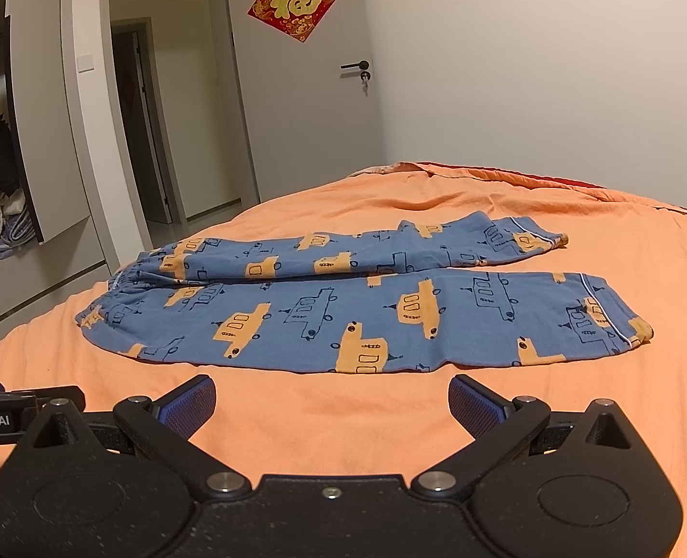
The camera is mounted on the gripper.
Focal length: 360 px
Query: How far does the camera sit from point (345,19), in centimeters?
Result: 178.3 cm
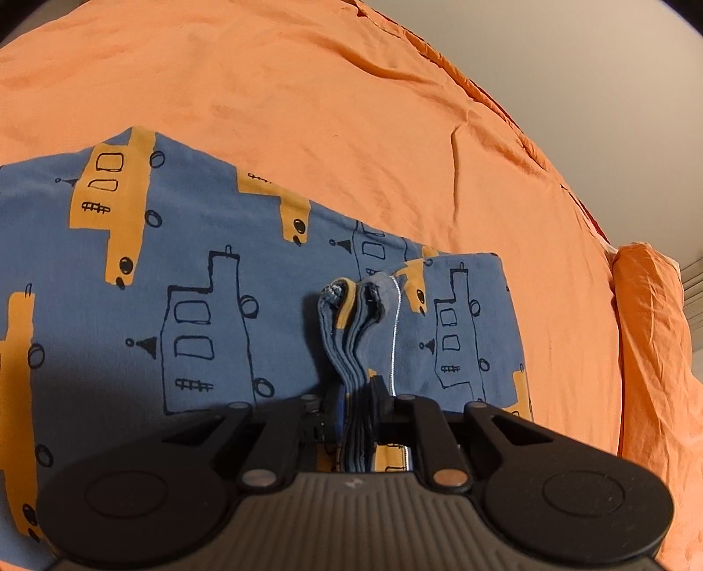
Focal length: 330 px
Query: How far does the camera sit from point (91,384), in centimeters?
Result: 9.5 cm
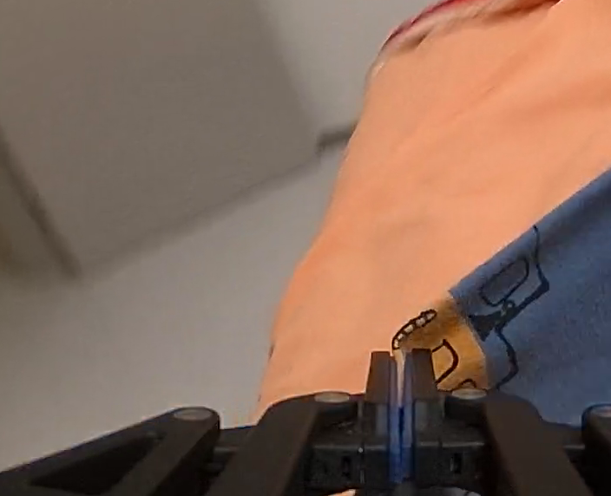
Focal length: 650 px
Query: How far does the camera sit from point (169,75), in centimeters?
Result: 192.2 cm
